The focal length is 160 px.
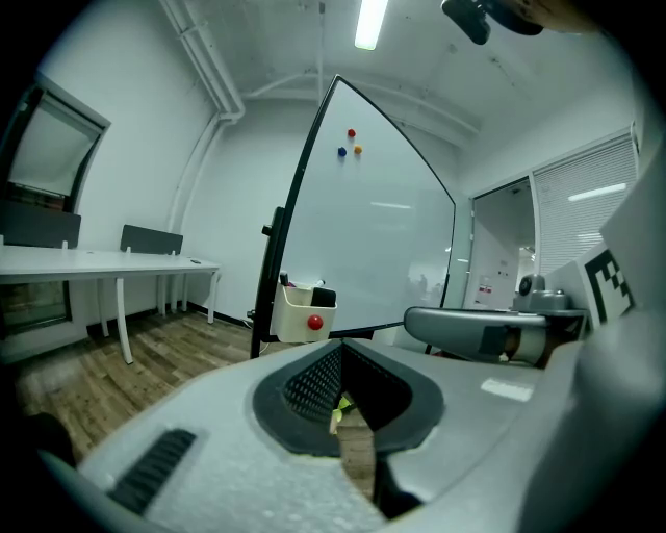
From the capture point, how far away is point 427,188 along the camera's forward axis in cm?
72.6

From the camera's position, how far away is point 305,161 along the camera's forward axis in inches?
14.07

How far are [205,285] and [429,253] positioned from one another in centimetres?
249.4

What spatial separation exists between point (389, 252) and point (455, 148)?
9.694 feet

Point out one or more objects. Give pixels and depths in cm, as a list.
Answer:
- eraser (325, 298): 34.1 cm

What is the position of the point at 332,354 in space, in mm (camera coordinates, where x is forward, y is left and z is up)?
(94, 2, -58)

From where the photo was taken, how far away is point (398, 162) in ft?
1.84

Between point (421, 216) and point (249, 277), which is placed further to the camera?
point (249, 277)

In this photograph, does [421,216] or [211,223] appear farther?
[211,223]

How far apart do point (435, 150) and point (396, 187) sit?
2.35 meters

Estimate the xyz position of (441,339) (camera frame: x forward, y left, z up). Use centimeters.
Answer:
(8.2, -6.7, -4.8)

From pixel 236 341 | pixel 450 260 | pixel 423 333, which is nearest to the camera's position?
pixel 423 333

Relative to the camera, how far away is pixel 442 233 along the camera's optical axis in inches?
35.09

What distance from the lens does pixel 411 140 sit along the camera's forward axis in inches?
72.37

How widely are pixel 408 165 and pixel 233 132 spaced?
2509 mm

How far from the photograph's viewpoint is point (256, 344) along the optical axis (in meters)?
0.34

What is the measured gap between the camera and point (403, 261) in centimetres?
64.4

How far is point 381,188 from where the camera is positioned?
51.8 cm
